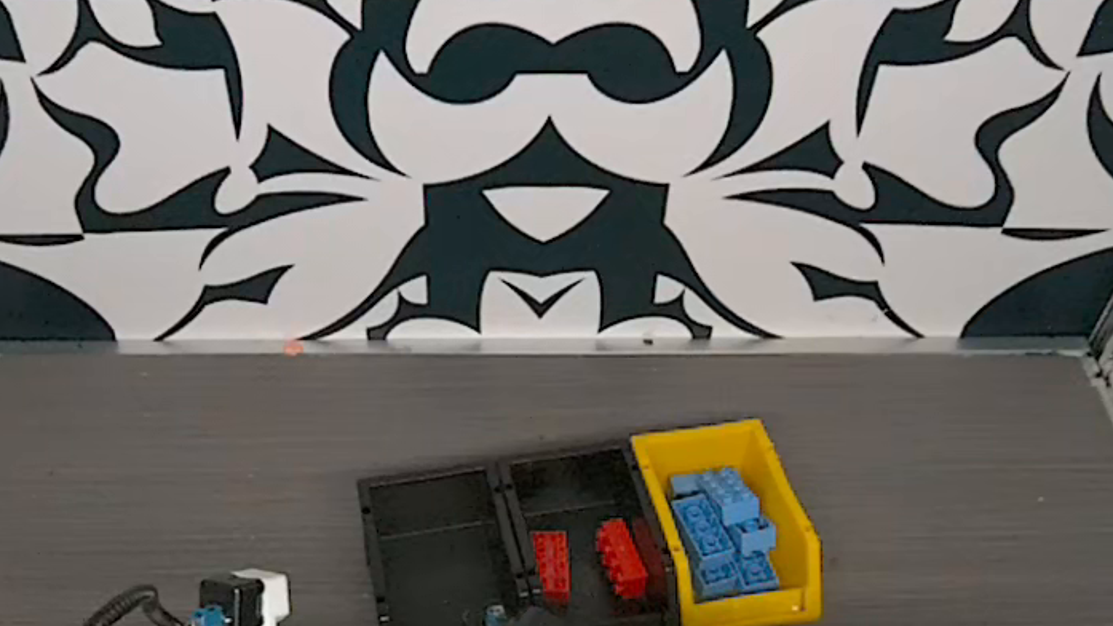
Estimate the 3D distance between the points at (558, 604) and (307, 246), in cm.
43.5
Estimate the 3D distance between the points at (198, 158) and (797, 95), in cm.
54.5
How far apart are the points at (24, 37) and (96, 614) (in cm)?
64.8
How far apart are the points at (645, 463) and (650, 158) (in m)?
0.29
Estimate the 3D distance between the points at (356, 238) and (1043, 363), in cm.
72.6
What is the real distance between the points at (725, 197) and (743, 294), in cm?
13.0
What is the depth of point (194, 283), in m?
1.23
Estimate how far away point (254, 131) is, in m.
1.09
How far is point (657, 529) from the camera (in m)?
1.01
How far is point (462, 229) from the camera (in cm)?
117.7
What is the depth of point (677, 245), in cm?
120.4
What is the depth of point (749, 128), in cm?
109.8
